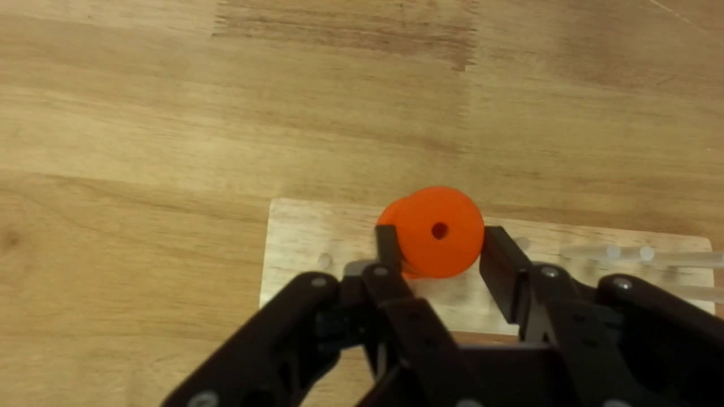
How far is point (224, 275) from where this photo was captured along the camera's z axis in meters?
0.19

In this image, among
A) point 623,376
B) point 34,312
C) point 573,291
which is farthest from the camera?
point 34,312

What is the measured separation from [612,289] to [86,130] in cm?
22.5

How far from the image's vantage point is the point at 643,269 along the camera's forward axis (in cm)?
20.7

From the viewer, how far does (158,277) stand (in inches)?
7.55

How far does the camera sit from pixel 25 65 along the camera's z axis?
0.20 meters

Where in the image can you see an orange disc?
(446, 254)

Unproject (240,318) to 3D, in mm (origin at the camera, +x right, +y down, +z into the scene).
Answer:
(-57, 52, 192)

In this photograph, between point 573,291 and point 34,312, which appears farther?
point 34,312

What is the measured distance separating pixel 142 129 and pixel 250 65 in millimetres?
61

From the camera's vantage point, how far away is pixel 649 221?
0.706 ft

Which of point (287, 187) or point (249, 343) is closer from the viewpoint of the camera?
point (249, 343)

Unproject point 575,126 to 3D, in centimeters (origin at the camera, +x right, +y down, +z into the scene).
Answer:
(11.1, -4.2, 21.9)

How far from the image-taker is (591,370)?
0.255ft

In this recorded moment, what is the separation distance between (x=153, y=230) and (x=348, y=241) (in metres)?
0.09

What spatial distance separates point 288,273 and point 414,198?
0.07 meters

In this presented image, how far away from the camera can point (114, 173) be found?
196mm

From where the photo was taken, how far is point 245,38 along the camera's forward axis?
0.21 metres
